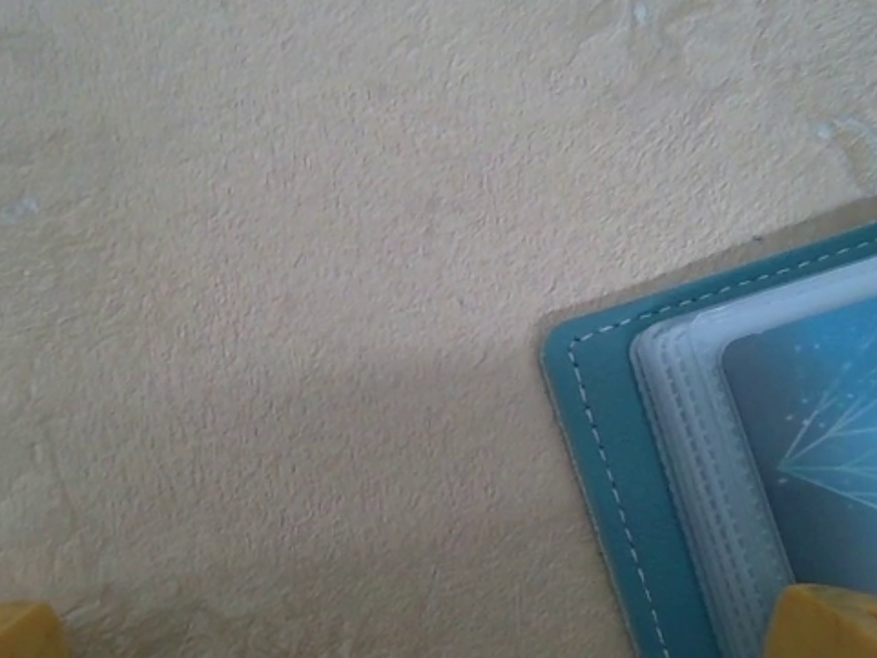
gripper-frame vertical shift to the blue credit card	up by 27 mm
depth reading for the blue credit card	94 mm
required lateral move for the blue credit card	right
